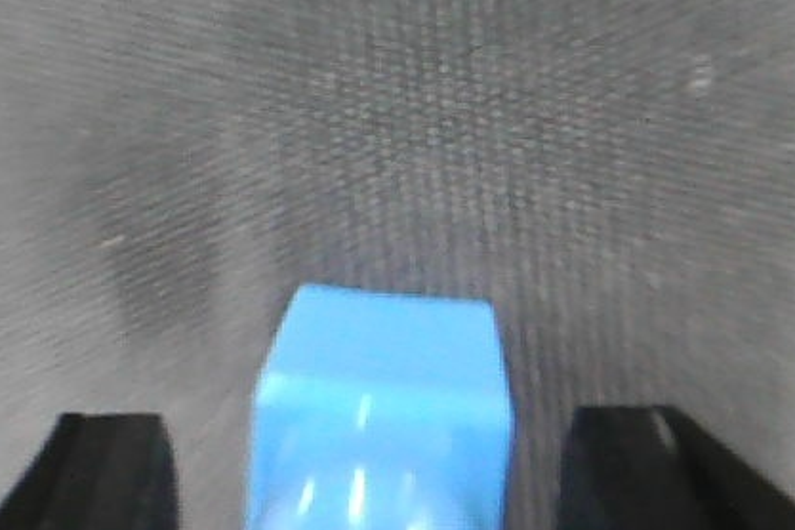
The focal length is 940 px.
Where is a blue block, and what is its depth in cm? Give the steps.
Position in the image: (384, 412)
Endpoints: (249, 488), (502, 512)
Size in pixels = √((502 - 249)² + (512 - 488)²) = 254 px
Actual size ≈ 2.9 cm
Depth = focal length × actual size / size in pixels = 940 × 2.9 / 254 = 10.7 cm
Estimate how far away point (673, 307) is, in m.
0.139
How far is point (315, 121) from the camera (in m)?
0.139
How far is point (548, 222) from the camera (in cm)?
13.9
